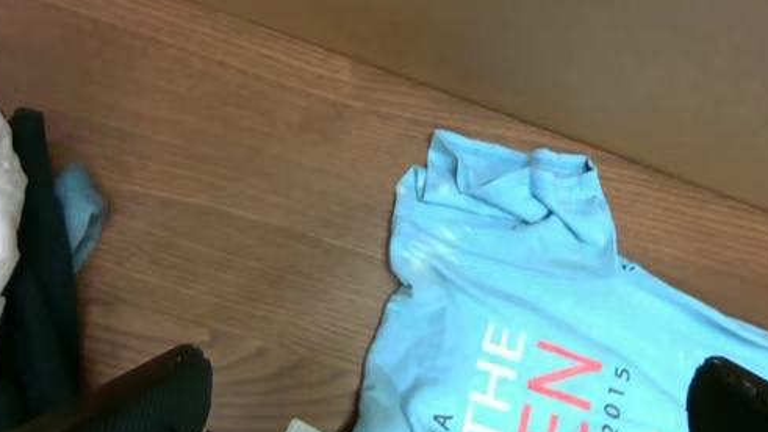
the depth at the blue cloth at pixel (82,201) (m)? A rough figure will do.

0.33 metres

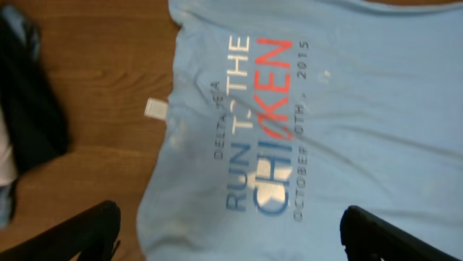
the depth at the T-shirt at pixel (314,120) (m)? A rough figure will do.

0.38 metres

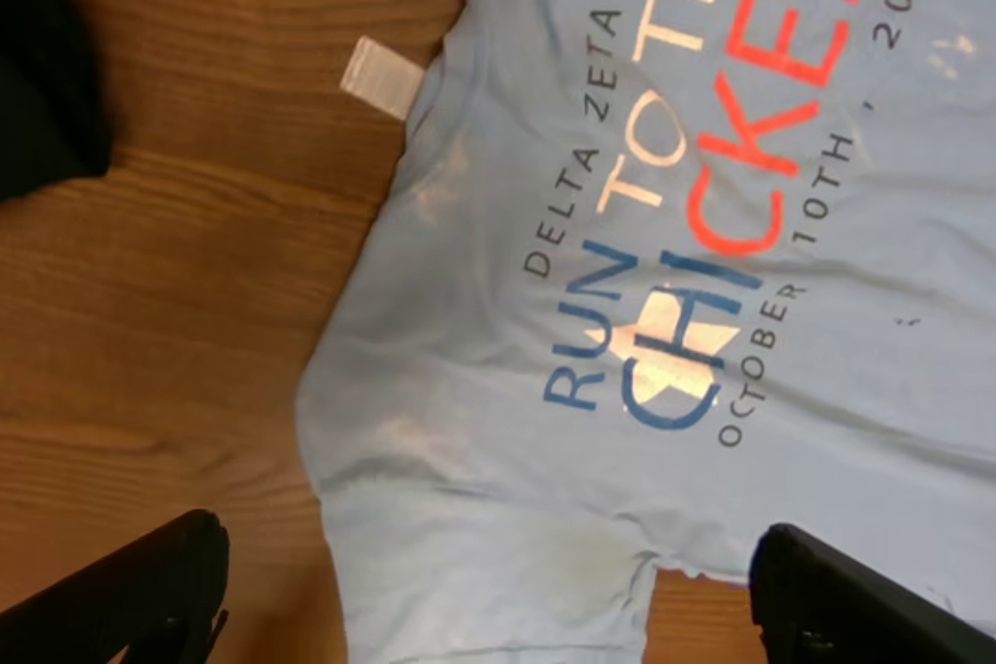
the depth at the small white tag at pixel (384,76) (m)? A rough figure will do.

0.29 metres

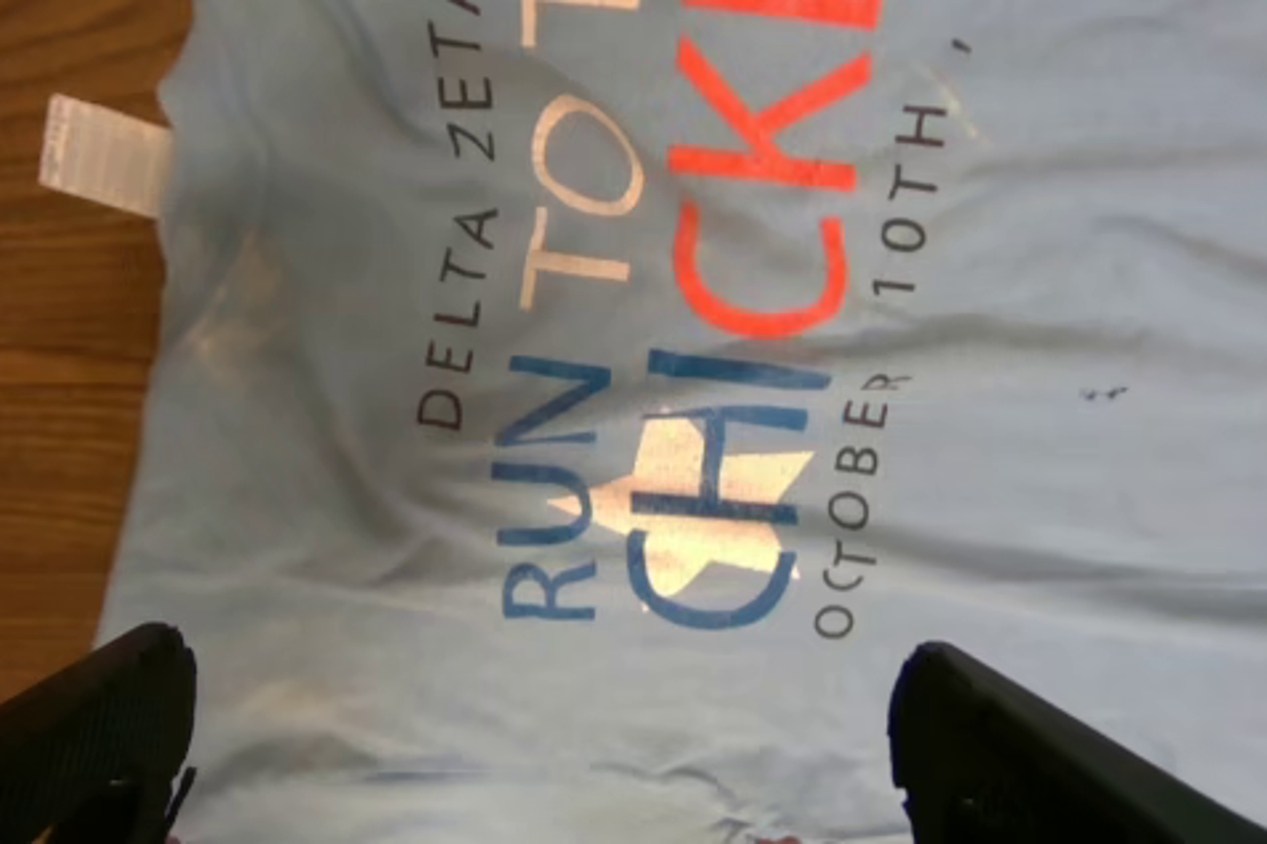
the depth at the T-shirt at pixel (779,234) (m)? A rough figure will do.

0.26 metres

